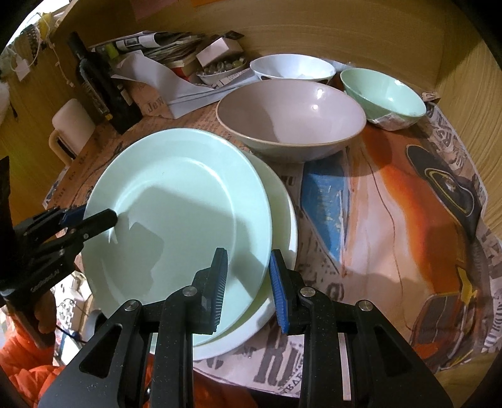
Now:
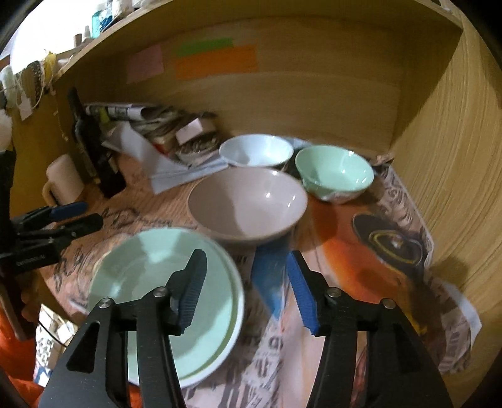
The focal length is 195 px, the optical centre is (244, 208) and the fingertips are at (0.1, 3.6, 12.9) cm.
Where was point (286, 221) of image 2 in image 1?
[340, 133]
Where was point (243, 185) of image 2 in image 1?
[281, 96]
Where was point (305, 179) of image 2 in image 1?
[354, 96]
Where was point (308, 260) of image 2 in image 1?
[366, 186]
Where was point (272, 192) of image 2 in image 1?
[318, 104]
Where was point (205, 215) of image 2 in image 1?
[238, 127]
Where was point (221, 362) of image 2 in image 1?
[257, 329]
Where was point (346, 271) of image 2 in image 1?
[408, 203]
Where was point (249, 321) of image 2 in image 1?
[301, 261]
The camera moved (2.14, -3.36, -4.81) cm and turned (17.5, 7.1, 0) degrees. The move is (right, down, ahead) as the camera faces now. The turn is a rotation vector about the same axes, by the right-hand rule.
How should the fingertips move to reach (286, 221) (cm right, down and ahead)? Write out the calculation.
Same point in image 1: (340, 133)
Lens distortion: too large to triangulate
Depth ~ 25.6 cm
Right of the camera = (x - centre x) * depth / focal length = (286 - 244) * 25.6 / 195 = 5.5 cm
Down from the camera = (y - centre y) * depth / focal length = (221 - 208) * 25.6 / 195 = 1.7 cm
Offset = (right, down, depth) - fingertips = (5.5, 1.7, 25.6) - (0.1, 3.6, 12.9) = (5.4, -1.9, 12.7) cm
Would closing now pinch that exact spot? no
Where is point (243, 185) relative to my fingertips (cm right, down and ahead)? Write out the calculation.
Same point in image 1: (281, 96)
Lens distortion: too large to triangulate
Depth ~ 31.2 cm
Right of the camera = (x - centre x) * depth / focal length = (243 - 244) * 31.2 / 195 = -0.2 cm
Down from the camera = (y - centre y) * depth / focal length = (185 - 208) * 31.2 / 195 = -3.7 cm
Offset = (right, down, depth) - fingertips = (-0.2, -3.7, 31.2) - (0.1, 3.6, 12.9) = (-0.3, -7.3, 18.3) cm
Would closing now pinch that exact spot? no
